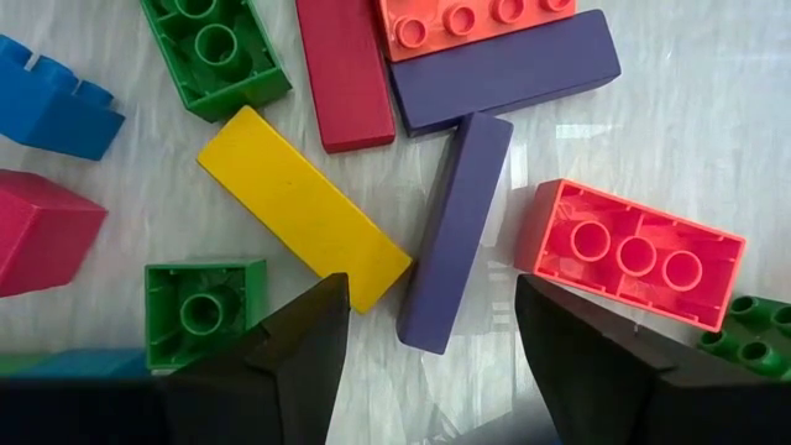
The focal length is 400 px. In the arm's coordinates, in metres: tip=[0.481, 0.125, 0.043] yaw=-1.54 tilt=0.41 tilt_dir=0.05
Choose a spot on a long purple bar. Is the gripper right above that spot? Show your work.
Long purple bar: pixel (451, 233)
Going straight down, the gripper lands at: (427, 284)
Gap right in the image ≈ 0.007 m
Gap up in the image ≈ 0.016 m
Image right, in the arm's axes = (cos(yaw), sin(yaw)) = (cos(-1.54), sin(-1.54)) = (0.031, -1.000)
Image up, in the arm's axes = (-sin(yaw), cos(yaw)) = (1.000, 0.031)
Move = gap right · image right + gap up · image up = 0.007 · (0.031, -1.000) + 0.016 · (1.000, 0.031) = (0.016, -0.007) m
New position = tip + move = (0.481, 0.125) + (0.016, -0.007) = (0.497, 0.118) m
Distance to move = √(0.016² + (-0.007)²) = 0.017 m
Lined up (within 0.02 m)? 0.017 < 0.02, so yes
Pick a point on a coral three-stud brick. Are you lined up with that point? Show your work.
Coral three-stud brick: pixel (634, 252)
Going straight down, the gripper lands at: (427, 284)
Gap right in the image ≈ 0.069 m
Gap up in the image ≈ 0.010 m
Image right, in the arm's axes = (cos(yaw), sin(yaw)) = (cos(-1.54), sin(-1.54)) = (0.031, -1.000)
Image up, in the arm's axes = (-sin(yaw), cos(yaw)) = (1.000, 0.031)
Move = gap right · image right + gap up · image up = 0.069 · (0.031, -1.000) + 0.010 · (1.000, 0.031) = (0.012, -0.069) m
New position = tip + move = (0.481, 0.125) + (0.012, -0.069) = (0.493, 0.056) m
Distance to move = √(0.012² + (-0.069)²) = 0.070 m
Lined up (within 0.02 m)? 0.070 ≥ 0.02, so no
